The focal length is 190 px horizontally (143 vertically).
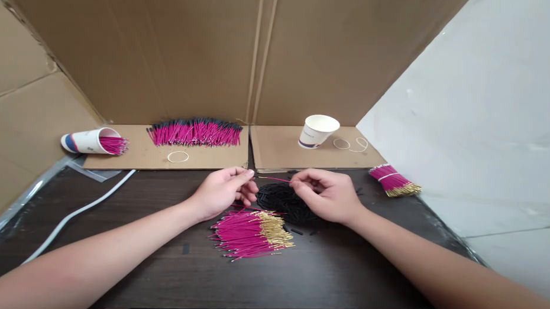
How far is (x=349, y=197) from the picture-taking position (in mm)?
299

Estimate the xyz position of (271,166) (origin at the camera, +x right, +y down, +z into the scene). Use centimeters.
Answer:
(-1.1, 3.6, 44.4)

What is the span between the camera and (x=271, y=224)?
0.989 feet

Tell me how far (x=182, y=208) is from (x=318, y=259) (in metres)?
0.239

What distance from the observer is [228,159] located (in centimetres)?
42.5

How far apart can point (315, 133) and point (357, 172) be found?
0.535 ft

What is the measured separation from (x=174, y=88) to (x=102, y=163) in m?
0.271

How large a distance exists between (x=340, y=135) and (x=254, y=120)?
0.246 metres

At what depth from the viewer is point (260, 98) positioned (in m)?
0.479

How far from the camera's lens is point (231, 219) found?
29.3cm

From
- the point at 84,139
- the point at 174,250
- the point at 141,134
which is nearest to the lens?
the point at 174,250

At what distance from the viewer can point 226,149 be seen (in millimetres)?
446

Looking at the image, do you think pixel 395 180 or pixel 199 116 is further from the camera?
pixel 199 116

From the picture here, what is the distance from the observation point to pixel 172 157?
0.395 m

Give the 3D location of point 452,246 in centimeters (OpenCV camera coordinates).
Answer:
(31.4, 22.0, 38.0)

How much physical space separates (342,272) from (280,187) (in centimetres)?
20.4

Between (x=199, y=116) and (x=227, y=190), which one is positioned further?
(x=199, y=116)

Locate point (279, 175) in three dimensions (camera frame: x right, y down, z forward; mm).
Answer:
(8, 64, 433)

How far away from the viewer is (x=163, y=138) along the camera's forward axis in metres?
0.429

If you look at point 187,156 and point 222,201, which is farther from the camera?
point 187,156

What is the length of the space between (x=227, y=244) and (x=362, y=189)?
326mm

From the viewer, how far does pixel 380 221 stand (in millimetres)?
293

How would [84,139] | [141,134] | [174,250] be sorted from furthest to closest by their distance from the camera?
[141,134] → [84,139] → [174,250]
